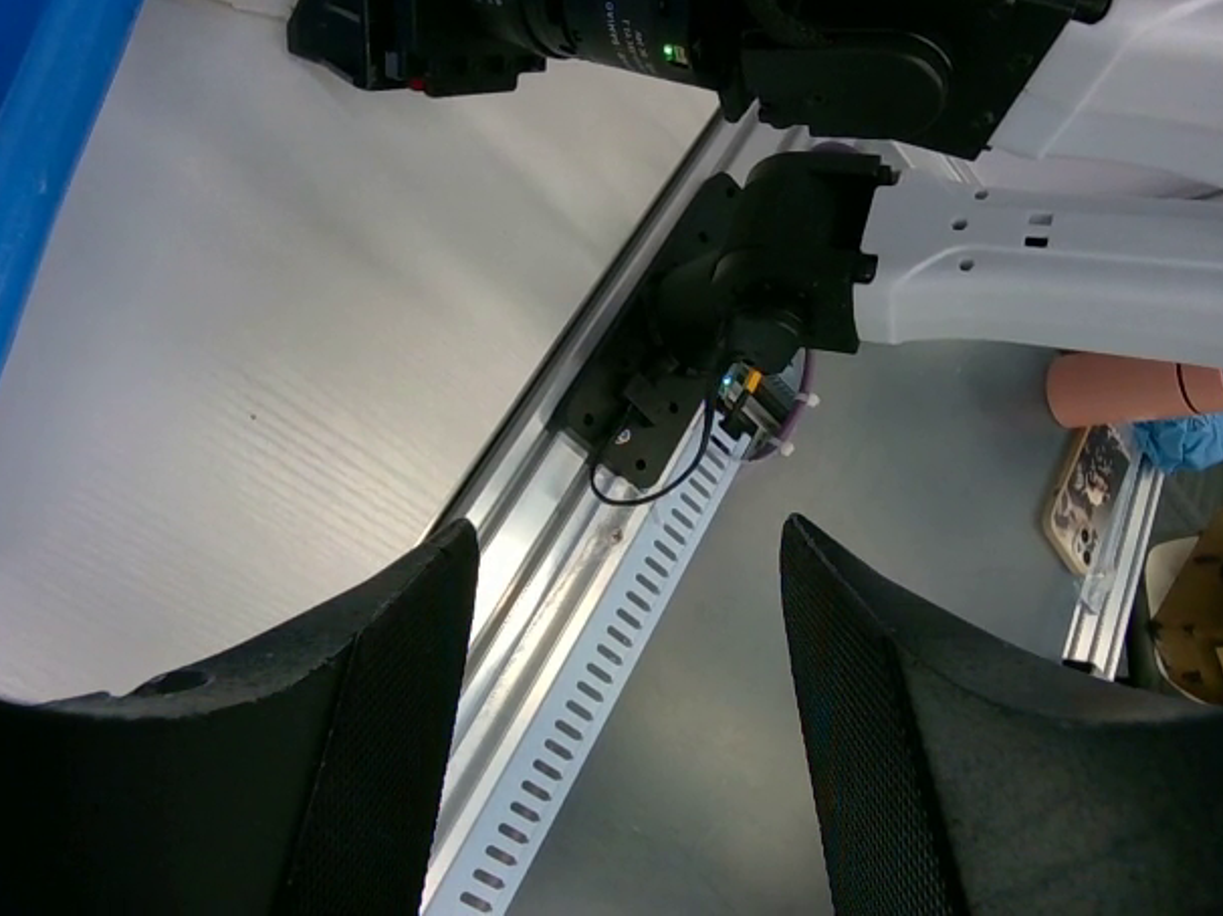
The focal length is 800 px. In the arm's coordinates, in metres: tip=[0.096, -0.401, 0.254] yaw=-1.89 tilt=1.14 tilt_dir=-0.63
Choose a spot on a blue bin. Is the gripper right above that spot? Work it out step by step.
Blue bin: pixel (57, 9)
Where the gripper would land: (326, 552)
Offset right in the picture ~ -0.105 m
Offset up in the picture ~ 0.140 m
Picture right, in the arm's axes = (cos(yaw), sin(yaw)) = (cos(-1.89), sin(-1.89)) = (-0.314, -0.949)
Picture up, in the arm's axes = (-sin(yaw), cos(yaw)) = (0.949, -0.314)
Move = offset right * picture right + offset up * picture up = -0.105 * (-0.314, -0.949) + 0.140 * (0.949, -0.314) = (0.166, 0.056) m
New position = tip + move = (0.096, -0.401) + (0.166, 0.056) = (0.262, -0.345) m
Distance to move = sqrt(0.166**2 + 0.056**2) = 0.175 m
Lined up (within 0.02 m)? 0.175 >= 0.02, so no
